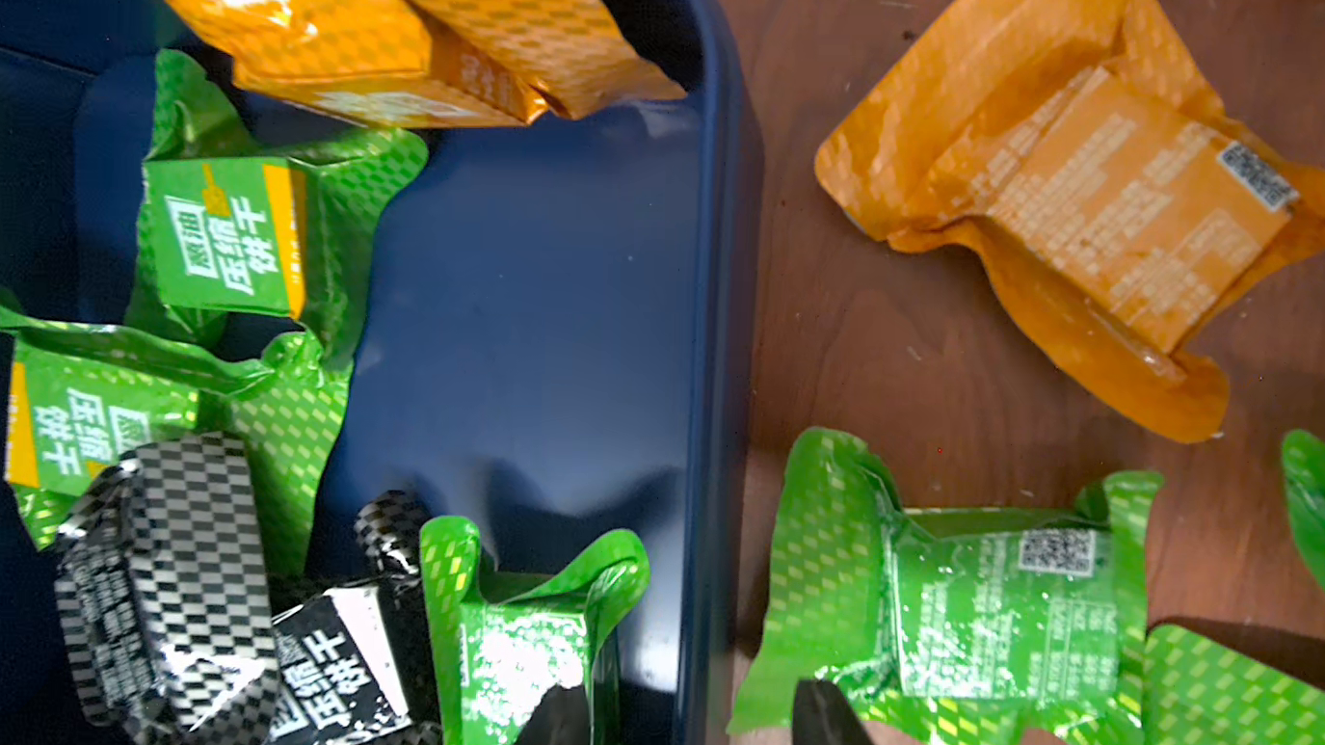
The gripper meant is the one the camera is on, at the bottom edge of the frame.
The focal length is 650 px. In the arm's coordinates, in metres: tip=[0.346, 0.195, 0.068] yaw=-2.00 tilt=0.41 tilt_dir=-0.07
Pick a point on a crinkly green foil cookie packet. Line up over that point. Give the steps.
Crinkly green foil cookie packet: at (523, 649)
Where the gripper would land: (712, 712)
Error right in the image ≈ -0.043 m
Error up in the image ≈ -0.009 m (measured in the arm's xy plane; from this camera angle, the point appears above the landing spot)
Image right, in the arm's axes = (cos(yaw), sin(yaw)) = (cos(-2.00), sin(-2.00)) = (-0.416, -0.909)
Image up, in the arm's axes = (-sin(yaw), cos(yaw)) = (0.909, -0.416)
Move = error right × image right + error up × image up = -0.043 × (-0.416, -0.909) + (-0.009) × (0.909, -0.416) = (0.010, 0.043) m
Goal = tip + move = (0.346, 0.195) + (0.010, 0.043) = (0.356, 0.238) m
Distance to move = √(0.010² + 0.043²) = 0.044 m
Lined up to begin with (within 0.02 m)? 0.044 ≥ 0.02, so no
